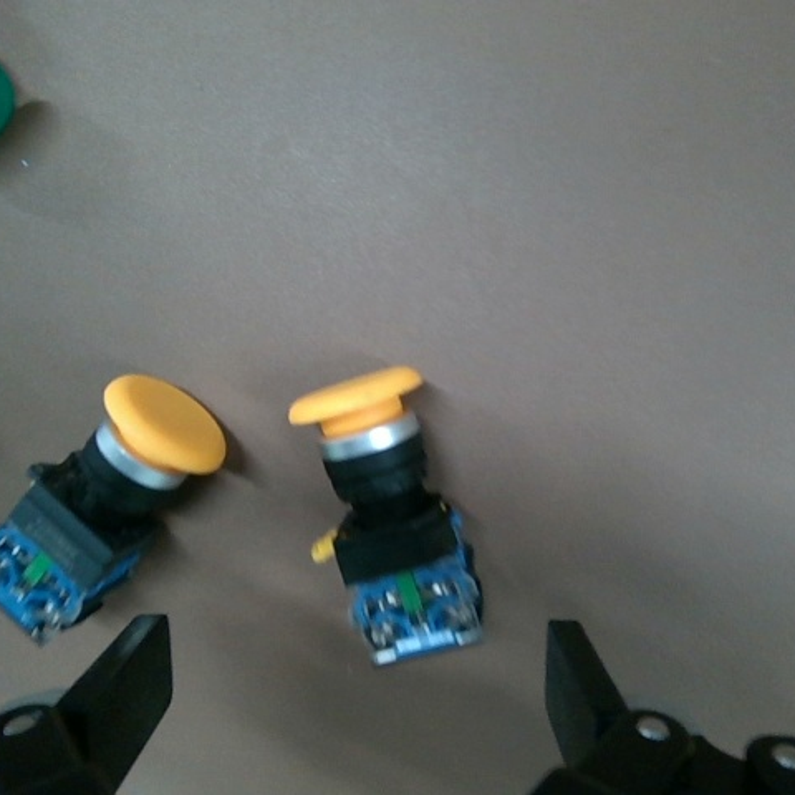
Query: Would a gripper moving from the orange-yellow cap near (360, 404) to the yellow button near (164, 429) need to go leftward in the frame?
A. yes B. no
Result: A
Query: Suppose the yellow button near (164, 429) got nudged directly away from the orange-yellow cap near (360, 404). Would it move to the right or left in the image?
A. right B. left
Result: B
